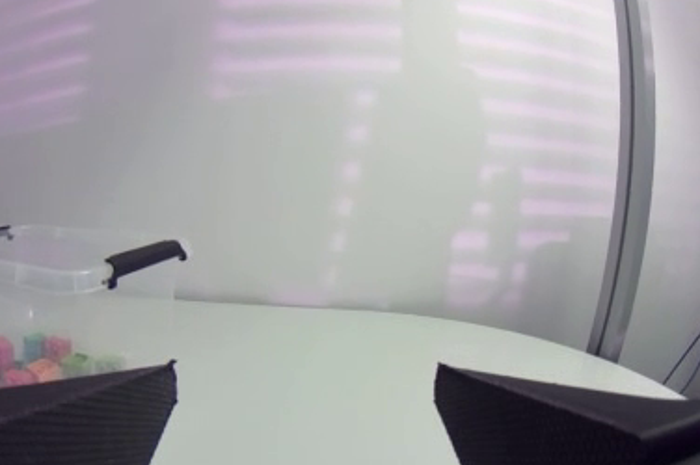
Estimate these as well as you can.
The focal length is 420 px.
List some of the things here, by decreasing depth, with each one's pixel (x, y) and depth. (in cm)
small colorful block: [43, 369]; 33.1 cm
small colorful block: [32, 350]; 32.6 cm
small colorful block: [77, 365]; 31.7 cm
small colorful block: [54, 348]; 31.6 cm

